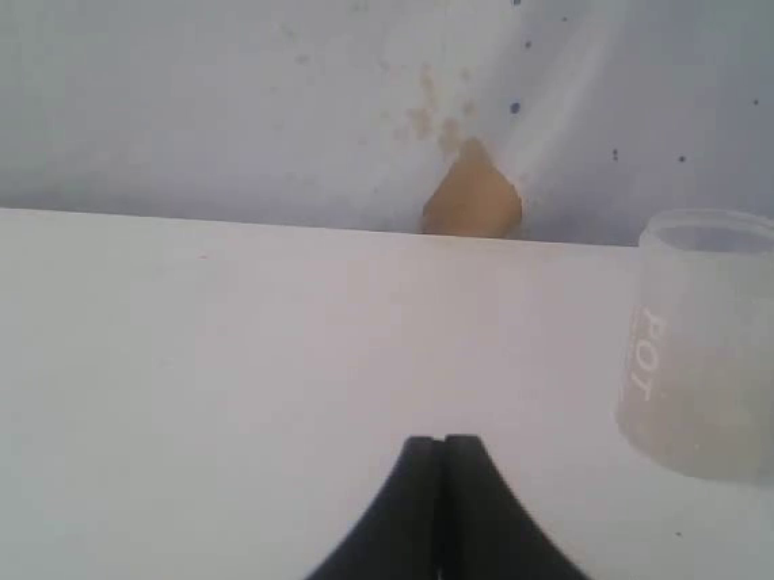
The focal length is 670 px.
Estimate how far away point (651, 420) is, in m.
0.401
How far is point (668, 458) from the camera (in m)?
0.401
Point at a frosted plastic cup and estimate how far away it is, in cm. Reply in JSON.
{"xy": [729, 281], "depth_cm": 34.1}
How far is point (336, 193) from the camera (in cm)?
69.4
